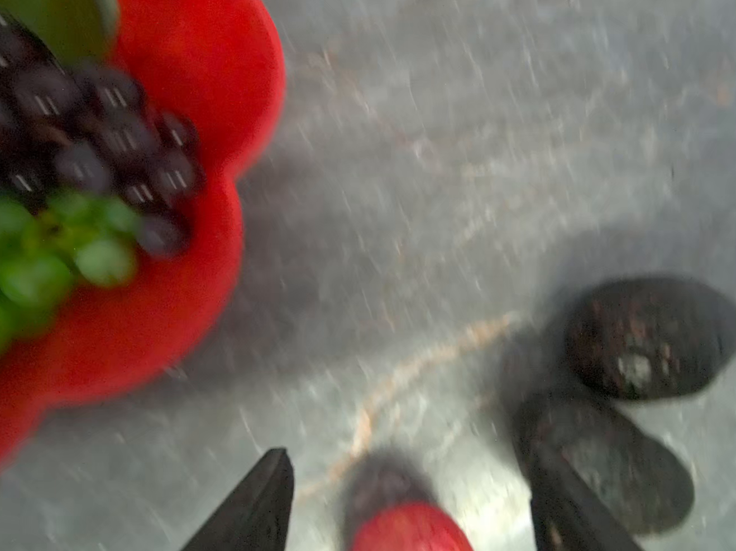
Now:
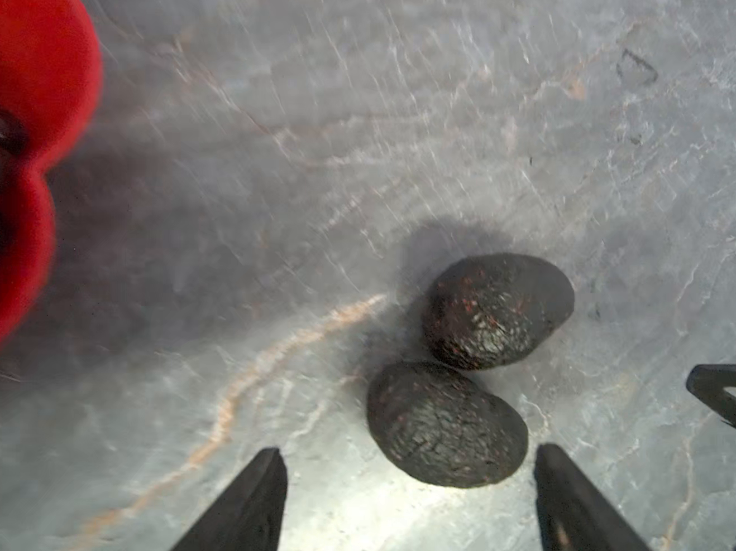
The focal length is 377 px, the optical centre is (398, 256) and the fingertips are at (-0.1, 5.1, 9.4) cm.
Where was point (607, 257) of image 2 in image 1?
out of view
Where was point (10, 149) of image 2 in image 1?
[195, 156]
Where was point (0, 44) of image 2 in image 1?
[190, 58]
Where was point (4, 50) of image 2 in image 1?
[193, 63]
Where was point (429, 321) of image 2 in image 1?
[583, 346]
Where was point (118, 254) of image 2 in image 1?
[270, 260]
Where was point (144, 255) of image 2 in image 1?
[293, 262]
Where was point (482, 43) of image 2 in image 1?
[618, 48]
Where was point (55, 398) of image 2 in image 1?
[212, 398]
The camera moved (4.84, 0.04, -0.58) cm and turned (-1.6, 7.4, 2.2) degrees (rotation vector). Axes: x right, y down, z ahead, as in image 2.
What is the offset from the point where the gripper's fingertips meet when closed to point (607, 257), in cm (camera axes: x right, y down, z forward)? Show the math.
Same point in image 1: out of view, so can't triangulate
Depth ≈ 28.1 cm
Right of the camera = (x - centre x) * depth / focal length = (607 - 398) * 28.1 / 377 = 15.6 cm
Down from the camera = (y - centre y) * depth / focal length = (257 - 256) * 28.1 / 377 = 0.1 cm
From the fingertips = (right, down, depth) - fingertips = (15.6, 0.1, 28.1) - (-0.1, 5.1, 9.4) = (15.7, -5.0, 18.7) cm
Between the fingers? no
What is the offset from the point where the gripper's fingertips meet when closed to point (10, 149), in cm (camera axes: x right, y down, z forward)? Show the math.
Same point in image 1: (195, 156)
Lens distortion: small
With the camera's turn undone = (195, 156) rotated by (1.6, -7.4, -2.2) degrees = (121, 145)
Shift in x = 121 - 10 = 111 px
Pixels from centre = 121 - 398 = -277 px
Depth = (focal length * move right - pixels from centre * move ahead) / shift = (377 * 4.84 - (-277) * (-0.58)) / 111 = (1824.68 - 160.66) / 111 = 1664.02 / 111 = 15.0 cm
Right of the camera ≈ -15.5 cm
Down from the camera ≈ -4.0 cm
From the fingertips = (right, down, depth) - fingertips = (-15.5, -4.0, 15.0) - (-0.1, 5.1, 9.4) = (-15.4, -9.1, 5.6) cm
Between the fingers? no
